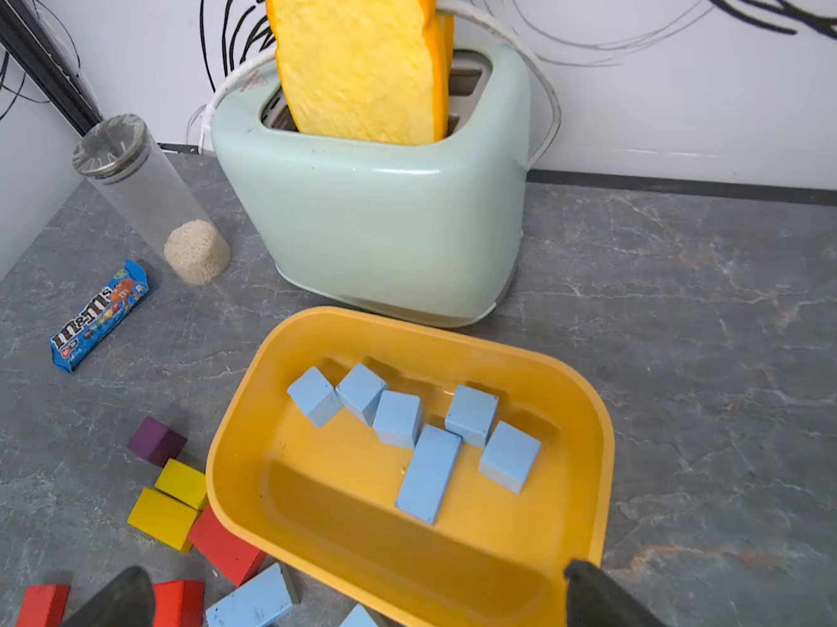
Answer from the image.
Would the yellow tray near (465, 576) be narrow enough to fit between fingers spread 10 cm apart?
[a] Yes
[b] No
Answer: b
Please state how far the light-blue block near (431, 466) has to travel left/right, up/down and forward/back, in directions relative to the camera, to get to the yellow tray near (465, 576).
[a] right: 1.9 cm; down: 6.2 cm; back: 2.2 cm
[b] right: 1.9 cm; up: 6.2 cm; back: 2.2 cm
Answer: a
Picture-wise, does getting the blue cube near (473, 405) to the yellow tray near (465, 576) require moving it down or up?
[a] down
[b] up
Answer: a
